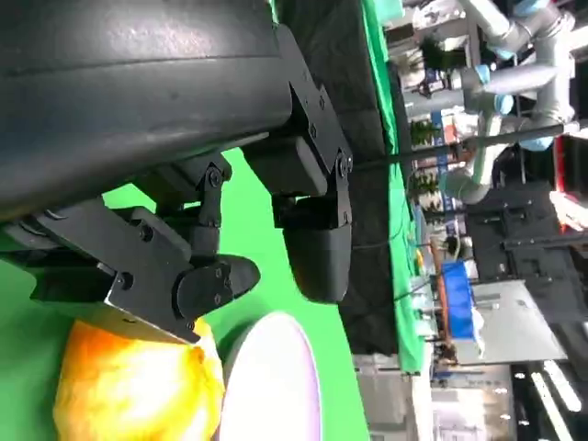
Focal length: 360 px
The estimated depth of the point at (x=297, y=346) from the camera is 1.3 ft.
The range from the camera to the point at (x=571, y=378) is 15.5 ft.
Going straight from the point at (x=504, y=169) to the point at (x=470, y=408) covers 11.8 ft.
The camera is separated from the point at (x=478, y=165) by 5.0 ft.
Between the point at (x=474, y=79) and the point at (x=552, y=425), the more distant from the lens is the point at (x=552, y=425).
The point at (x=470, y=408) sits 17.4 ft from the camera.
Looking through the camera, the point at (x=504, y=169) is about 17.7 ft away.
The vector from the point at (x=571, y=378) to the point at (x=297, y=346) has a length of 19.6 ft.
